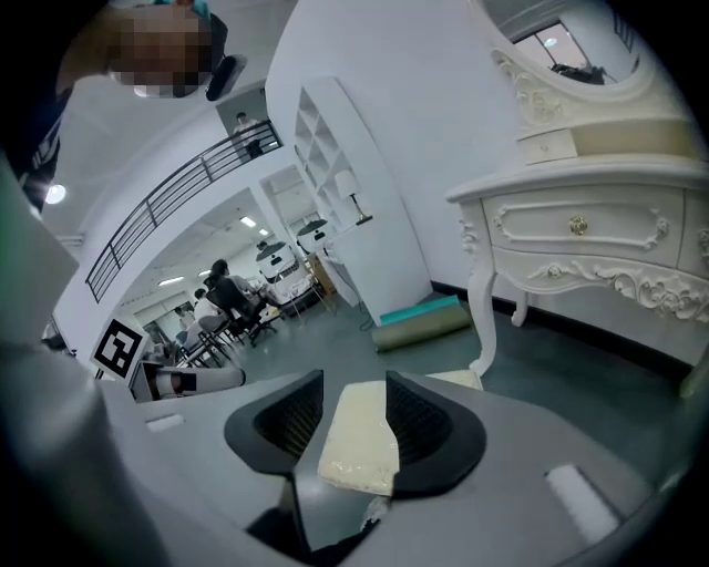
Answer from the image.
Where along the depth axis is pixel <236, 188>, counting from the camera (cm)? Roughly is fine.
Roughly 236 cm

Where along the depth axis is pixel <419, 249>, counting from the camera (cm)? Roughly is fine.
Roughly 117 cm

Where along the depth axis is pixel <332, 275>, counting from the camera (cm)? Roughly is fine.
Roughly 165 cm

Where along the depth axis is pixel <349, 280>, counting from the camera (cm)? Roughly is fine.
Roughly 115 cm

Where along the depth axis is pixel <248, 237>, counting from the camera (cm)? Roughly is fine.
Roughly 423 cm

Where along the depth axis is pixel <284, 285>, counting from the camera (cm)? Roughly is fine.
Roughly 224 cm

